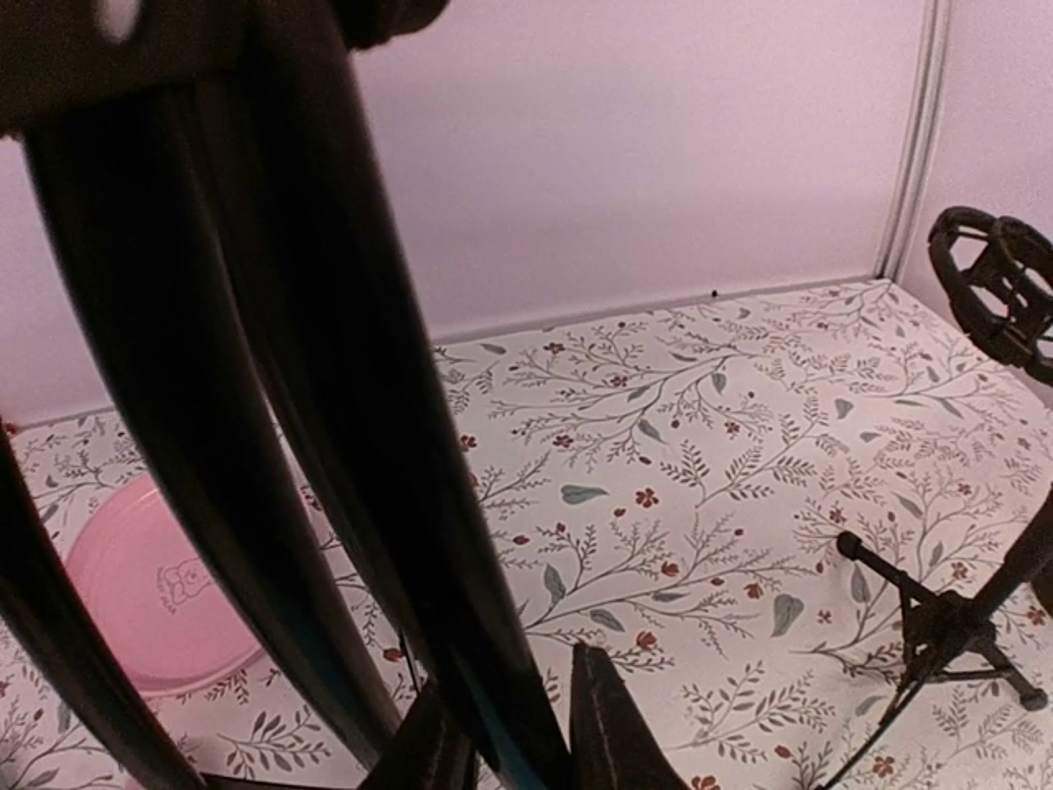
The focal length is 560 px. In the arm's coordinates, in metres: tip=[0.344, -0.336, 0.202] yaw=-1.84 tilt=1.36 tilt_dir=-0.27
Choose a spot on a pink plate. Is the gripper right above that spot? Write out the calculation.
Pink plate: pixel (166, 621)
Going straight down, the gripper lands: below the image
Gap right in the image ≈ -0.231 m
Gap up in the image ≈ 0.096 m
Image right, in the arm's axes = (cos(yaw), sin(yaw)) = (cos(-1.84), sin(-1.84)) = (-0.266, -0.964)
Image up, in the arm's axes = (-sin(yaw), cos(yaw)) = (0.964, -0.266)
Move = gap right × image right + gap up × image up = -0.231 × (-0.266, -0.964) + 0.096 × (0.964, -0.266) = (0.154, 0.197) m
Goal = tip + move = (0.344, -0.336) + (0.154, 0.197) = (0.498, -0.139) m
Distance to move = √(0.154² + 0.197²) = 0.250 m
Lined up (within 0.02 m)? 0.250 ≥ 0.02, so no
